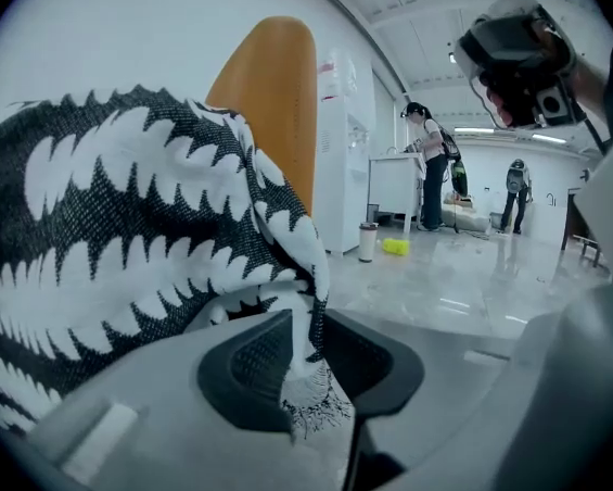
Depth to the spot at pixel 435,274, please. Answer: Around 639 millimetres.
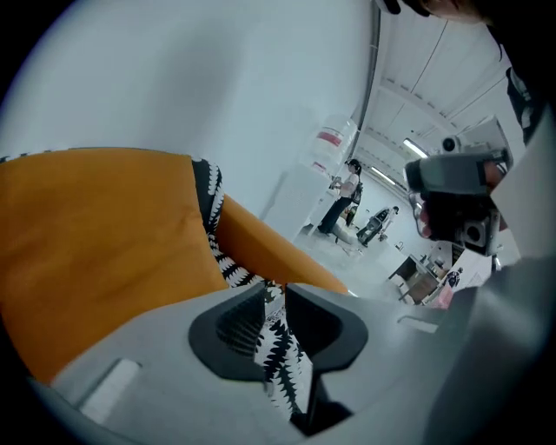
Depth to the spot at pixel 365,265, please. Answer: Around 2323 millimetres.
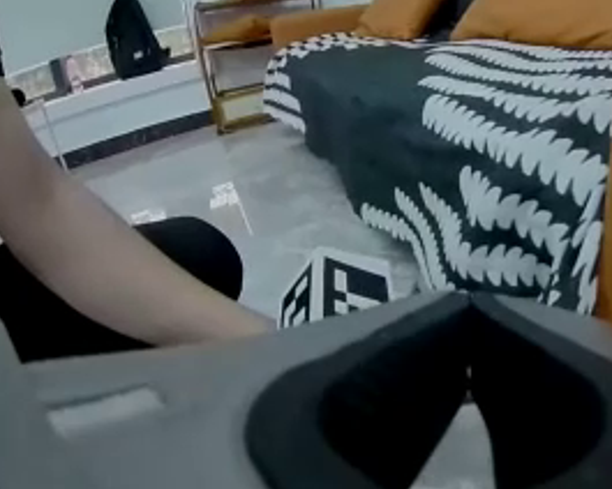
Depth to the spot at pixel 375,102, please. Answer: Around 492 millimetres.
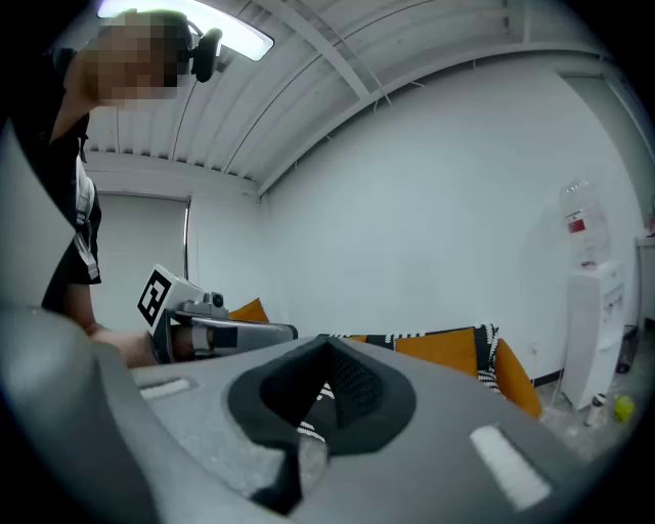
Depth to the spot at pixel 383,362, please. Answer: Around 74 millimetres.
